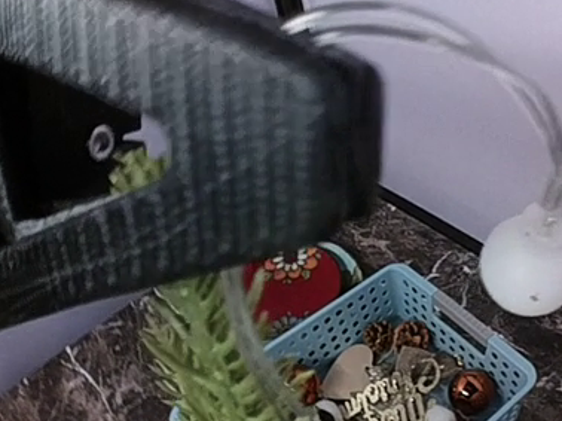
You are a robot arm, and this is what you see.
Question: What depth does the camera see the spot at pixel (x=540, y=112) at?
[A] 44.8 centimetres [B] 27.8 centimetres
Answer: [A]

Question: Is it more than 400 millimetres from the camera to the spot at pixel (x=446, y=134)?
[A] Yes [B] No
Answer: [A]

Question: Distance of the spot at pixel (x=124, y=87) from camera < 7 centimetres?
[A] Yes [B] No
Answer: [A]

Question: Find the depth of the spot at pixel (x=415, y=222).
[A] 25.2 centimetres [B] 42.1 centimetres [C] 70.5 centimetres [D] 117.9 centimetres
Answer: [C]

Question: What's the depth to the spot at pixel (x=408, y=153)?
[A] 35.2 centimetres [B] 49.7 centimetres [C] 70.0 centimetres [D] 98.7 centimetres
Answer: [C]

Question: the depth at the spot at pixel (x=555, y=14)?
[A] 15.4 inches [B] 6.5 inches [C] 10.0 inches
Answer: [A]

